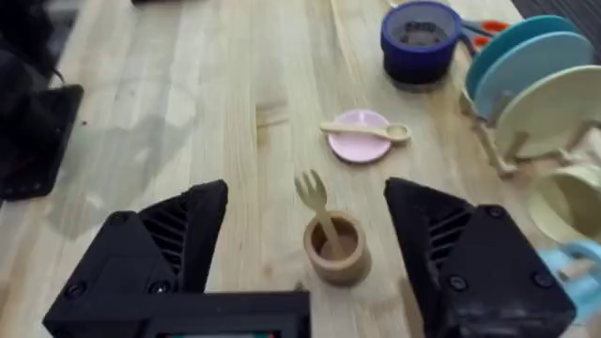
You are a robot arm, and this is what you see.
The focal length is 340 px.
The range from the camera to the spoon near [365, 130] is 43 cm.
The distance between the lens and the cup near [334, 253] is 35 cm.
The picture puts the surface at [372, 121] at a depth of 44 cm.
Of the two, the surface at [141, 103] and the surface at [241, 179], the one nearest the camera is the surface at [241, 179].
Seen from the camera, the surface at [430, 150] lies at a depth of 42 cm.
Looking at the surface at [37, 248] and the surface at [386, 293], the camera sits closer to the surface at [386, 293].
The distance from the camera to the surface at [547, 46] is 33 cm.
